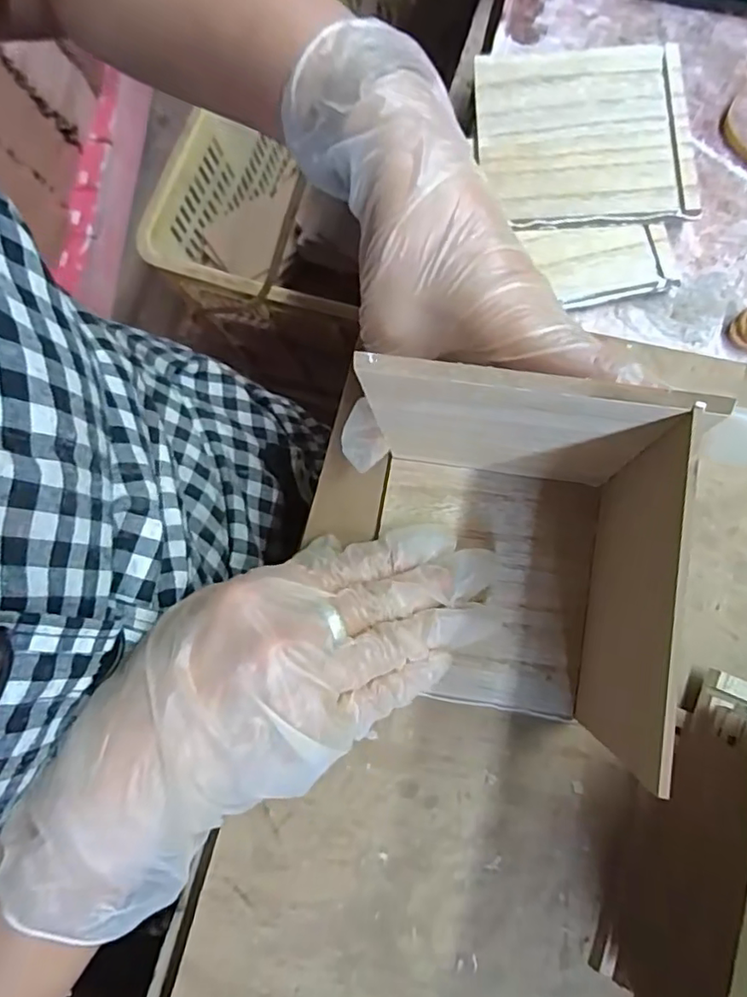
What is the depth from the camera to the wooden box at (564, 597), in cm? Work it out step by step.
Opposite edges: (664, 389), (664, 799)
Physical size across the line of sight ≈ 14.9 cm
Size in the image = 799 - 389 = 410 px
Focal length ≈ 570 px
Depth = focal length × physical size / size in the image = 570 × 14.9 / 410 = 20.7 cm
